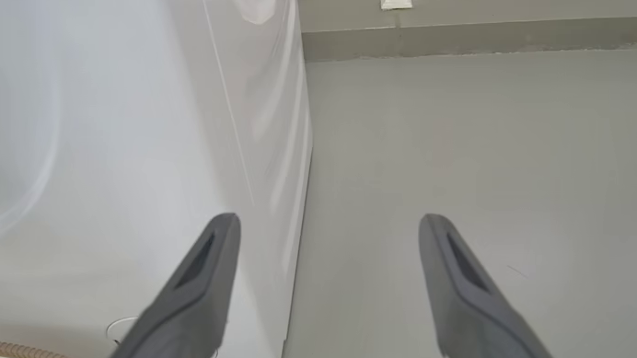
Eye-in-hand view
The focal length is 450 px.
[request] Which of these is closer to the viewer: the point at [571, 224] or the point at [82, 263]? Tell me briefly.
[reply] The point at [82, 263], by the look of it.
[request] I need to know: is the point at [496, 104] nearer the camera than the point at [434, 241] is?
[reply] no
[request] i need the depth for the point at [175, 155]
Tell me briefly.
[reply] Maybe 285 millimeters.
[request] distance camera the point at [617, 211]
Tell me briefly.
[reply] 648 millimeters, roughly.
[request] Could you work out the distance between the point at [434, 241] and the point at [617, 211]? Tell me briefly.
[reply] Around 683 millimeters.
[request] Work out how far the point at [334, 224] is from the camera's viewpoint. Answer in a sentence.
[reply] The camera is 675 millimeters from the point at [334, 224].
